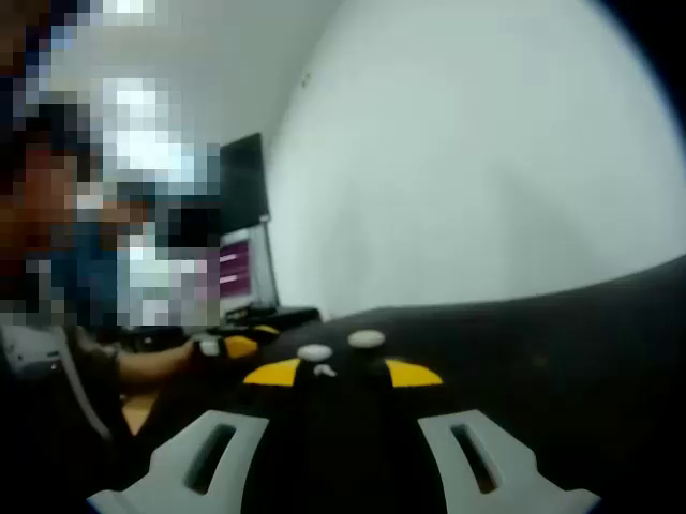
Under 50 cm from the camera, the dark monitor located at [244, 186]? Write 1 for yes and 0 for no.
0

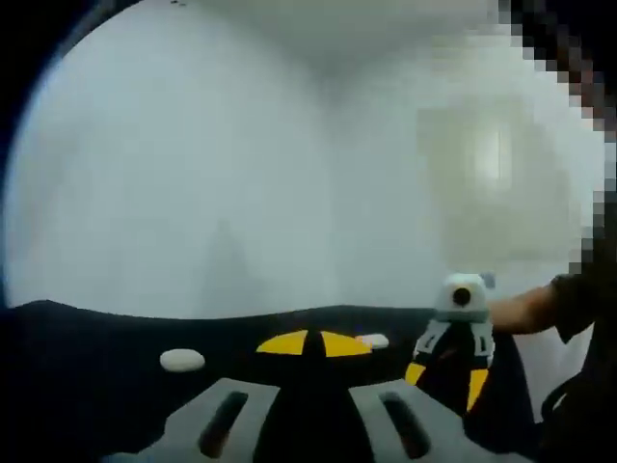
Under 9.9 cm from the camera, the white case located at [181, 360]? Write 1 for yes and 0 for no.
0

